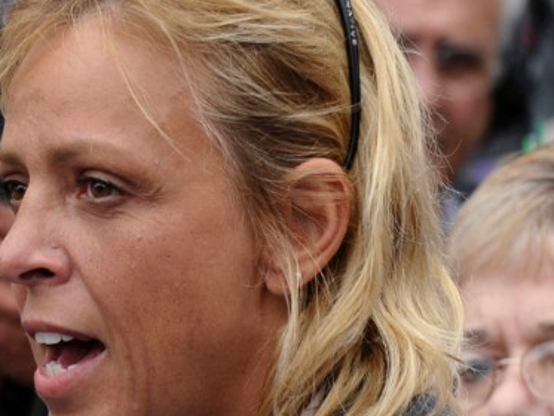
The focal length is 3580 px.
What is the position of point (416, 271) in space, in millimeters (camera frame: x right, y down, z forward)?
(190, 86, 4879)

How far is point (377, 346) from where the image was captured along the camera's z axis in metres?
4.73

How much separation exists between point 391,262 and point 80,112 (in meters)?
0.49

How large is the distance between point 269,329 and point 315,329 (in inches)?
2.9

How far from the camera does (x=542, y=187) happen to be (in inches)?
248

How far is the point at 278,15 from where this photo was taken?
15.4ft

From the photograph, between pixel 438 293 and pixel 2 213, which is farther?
pixel 2 213

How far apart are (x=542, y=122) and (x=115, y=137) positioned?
5038 millimetres

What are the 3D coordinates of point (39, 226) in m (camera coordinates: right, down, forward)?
(-0.31, 0.02, 4.60)

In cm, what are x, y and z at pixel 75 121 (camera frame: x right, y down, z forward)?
(-26, -11, 460)

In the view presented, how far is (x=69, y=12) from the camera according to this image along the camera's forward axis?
4.84 meters

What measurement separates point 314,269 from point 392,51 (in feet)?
1.43

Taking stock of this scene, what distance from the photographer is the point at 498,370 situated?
19.7 feet

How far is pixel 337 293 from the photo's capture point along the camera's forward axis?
472 cm

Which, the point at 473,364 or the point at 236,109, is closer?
the point at 236,109

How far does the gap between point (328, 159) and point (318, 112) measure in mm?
66

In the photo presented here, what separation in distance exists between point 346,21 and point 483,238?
149 cm

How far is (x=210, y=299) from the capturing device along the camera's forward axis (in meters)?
4.58

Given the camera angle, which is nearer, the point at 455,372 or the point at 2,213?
the point at 455,372

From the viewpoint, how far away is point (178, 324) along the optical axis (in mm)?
4548

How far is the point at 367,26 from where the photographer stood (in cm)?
495
